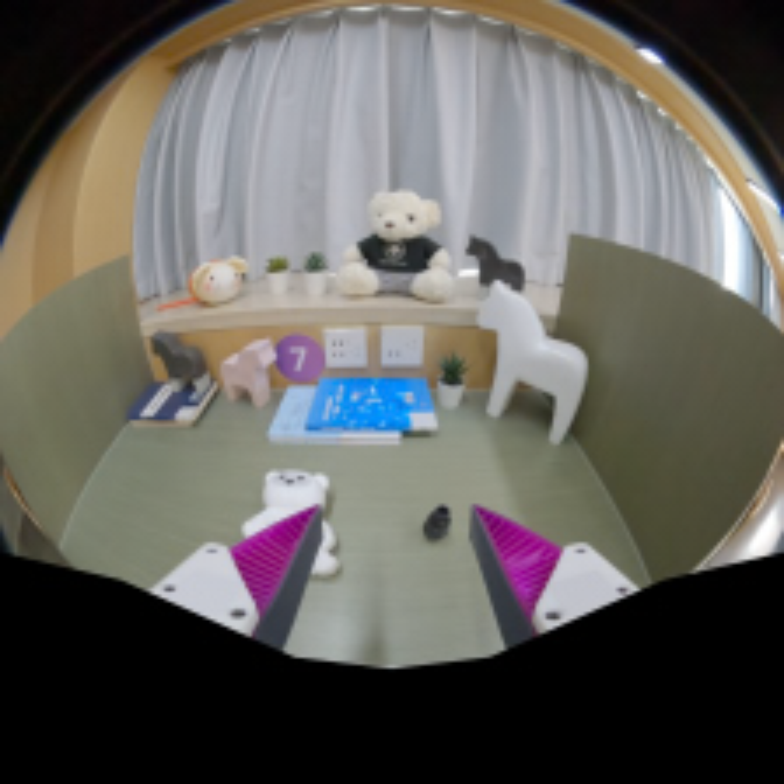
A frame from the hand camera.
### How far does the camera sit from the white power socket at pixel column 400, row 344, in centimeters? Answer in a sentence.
Judging by eye, the white power socket at pixel column 400, row 344 is 63.0 centimeters from the camera.

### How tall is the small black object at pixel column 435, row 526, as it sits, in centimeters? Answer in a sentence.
The small black object at pixel column 435, row 526 rises 6.0 centimeters from the work surface.

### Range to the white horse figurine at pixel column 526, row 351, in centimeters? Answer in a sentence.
The camera is separated from the white horse figurine at pixel column 526, row 351 by 50.6 centimeters.

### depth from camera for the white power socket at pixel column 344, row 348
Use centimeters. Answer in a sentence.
Along the camera's viewing axis, the white power socket at pixel column 344, row 348 is 63.1 centimeters out.

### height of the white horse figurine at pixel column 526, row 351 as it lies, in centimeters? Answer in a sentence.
In this pose, the height of the white horse figurine at pixel column 526, row 351 is 24.4 centimeters.

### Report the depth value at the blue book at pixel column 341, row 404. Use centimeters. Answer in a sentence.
The distance from the camera to the blue book at pixel column 341, row 404 comes out to 59.2 centimeters.

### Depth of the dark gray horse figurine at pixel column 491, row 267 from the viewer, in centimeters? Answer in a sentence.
The range from the camera to the dark gray horse figurine at pixel column 491, row 267 is 61.8 centimeters.

